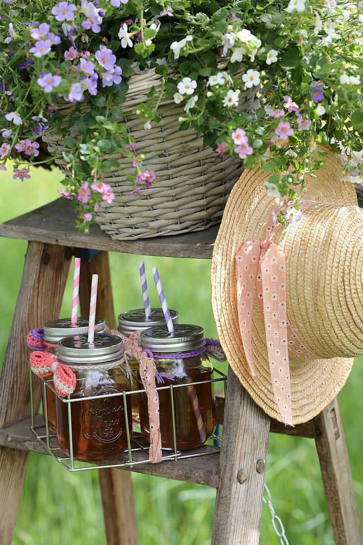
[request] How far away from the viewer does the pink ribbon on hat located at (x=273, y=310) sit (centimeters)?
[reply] 94.5 cm
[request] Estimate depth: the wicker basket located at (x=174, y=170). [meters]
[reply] 0.961 m
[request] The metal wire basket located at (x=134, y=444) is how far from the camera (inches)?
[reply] 40.5 in
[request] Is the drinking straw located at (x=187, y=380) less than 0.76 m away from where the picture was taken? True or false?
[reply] false
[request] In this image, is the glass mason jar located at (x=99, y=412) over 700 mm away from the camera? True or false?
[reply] true
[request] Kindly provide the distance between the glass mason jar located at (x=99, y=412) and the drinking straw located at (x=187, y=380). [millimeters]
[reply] 104 mm
